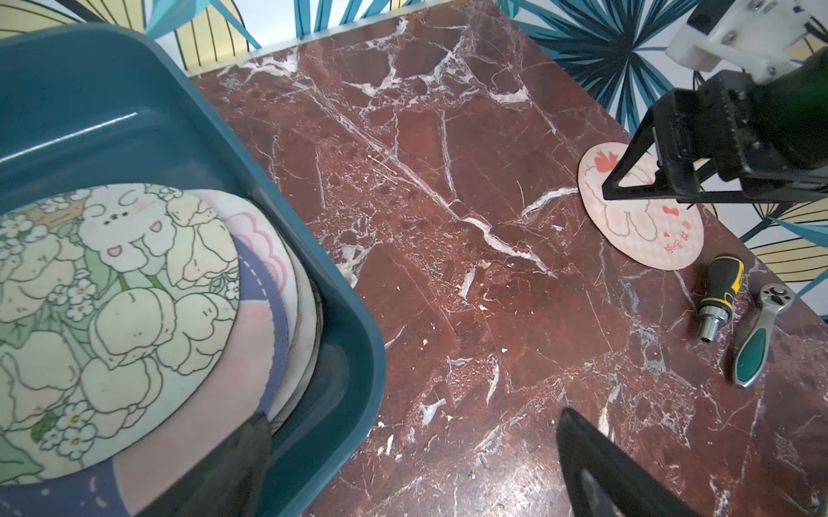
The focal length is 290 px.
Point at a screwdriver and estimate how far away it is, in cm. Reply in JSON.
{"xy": [726, 270], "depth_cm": 33.0}
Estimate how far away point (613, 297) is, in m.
0.315
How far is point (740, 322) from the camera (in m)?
0.338
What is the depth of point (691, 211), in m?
0.390
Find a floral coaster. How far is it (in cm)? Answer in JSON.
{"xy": [119, 259], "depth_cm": 19.7}
